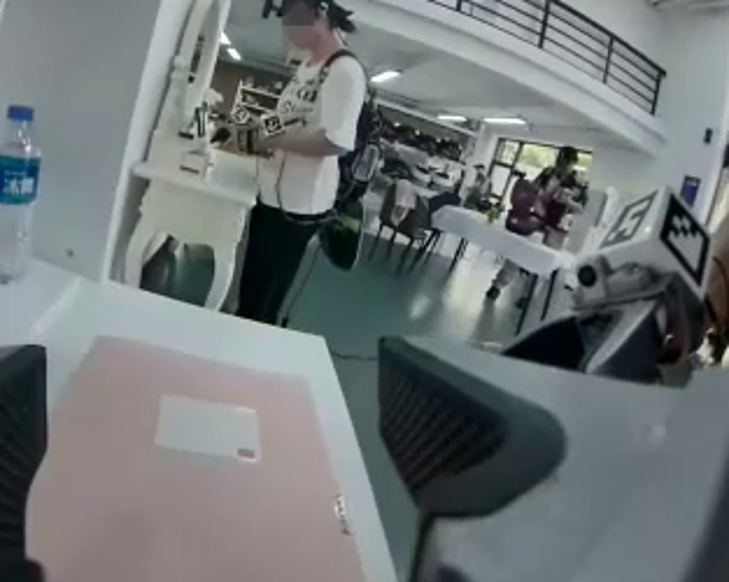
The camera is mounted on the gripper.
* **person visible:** yes
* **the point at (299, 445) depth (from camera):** 33 cm
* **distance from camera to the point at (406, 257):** 376 cm
